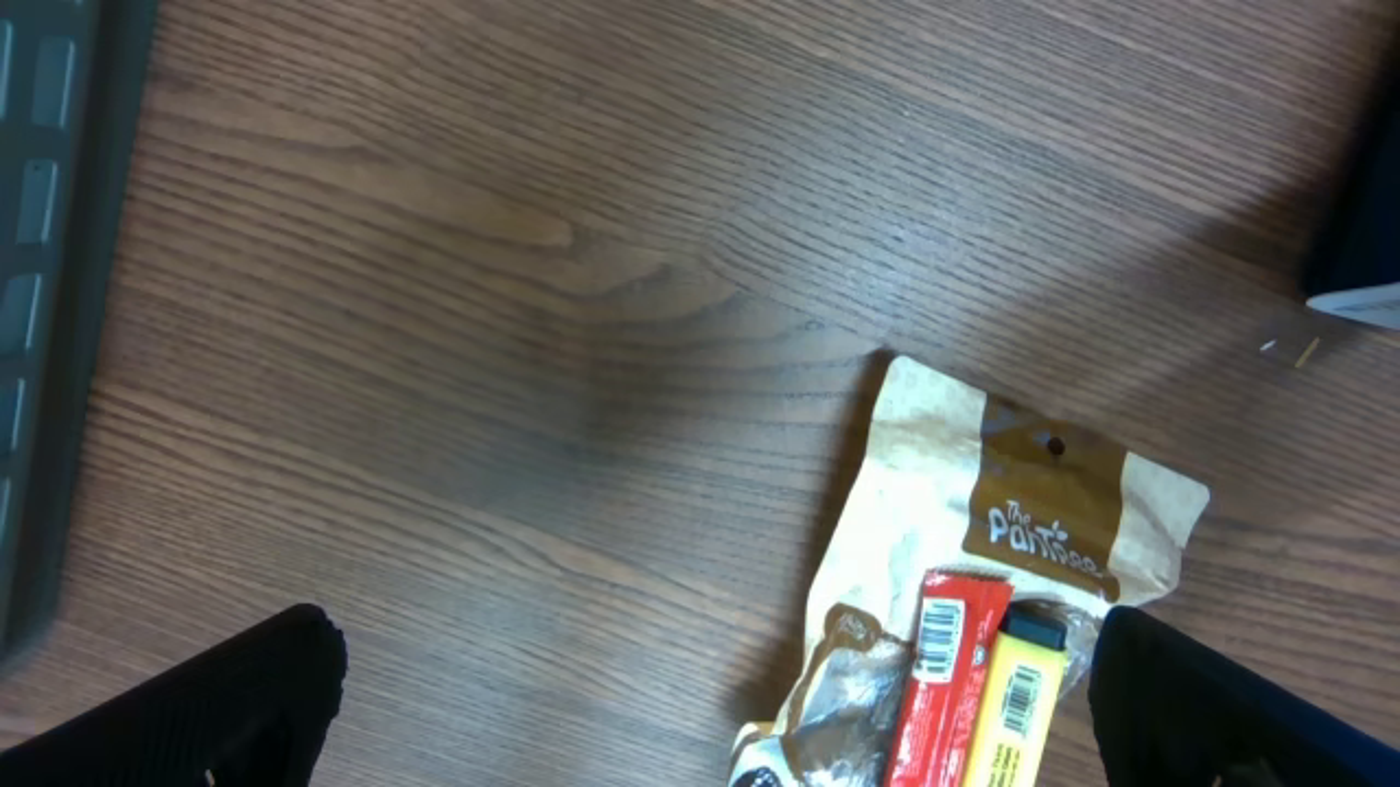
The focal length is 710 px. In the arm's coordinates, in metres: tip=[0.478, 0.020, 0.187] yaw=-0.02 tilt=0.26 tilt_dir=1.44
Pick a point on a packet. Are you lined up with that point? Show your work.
Packet: at (998, 495)
Spot straight below the gripper: (686, 385)
Offset right in the image ≈ 0.116 m
Offset up in the image ≈ -0.035 m
Image right, in the arm's axes = (cos(yaw), sin(yaw)) = (cos(-0.02), sin(-0.02)) = (1.000, -0.020)
Image up, in the arm's axes = (-sin(yaw), cos(yaw)) = (0.020, 1.000)
Move = offset right · image right + offset up · image up = 0.116 · (1.000, -0.020) + (-0.035) · (0.020, 1.000) = (0.115, -0.037) m
Target = tip + move = (0.478, 0.020) + (0.115, -0.037) = (0.593, -0.017) m
Distance to move = √(0.115² + (-0.037)²) = 0.121 m
Lined up (within 0.02 m)? 0.121 ≥ 0.02, so no
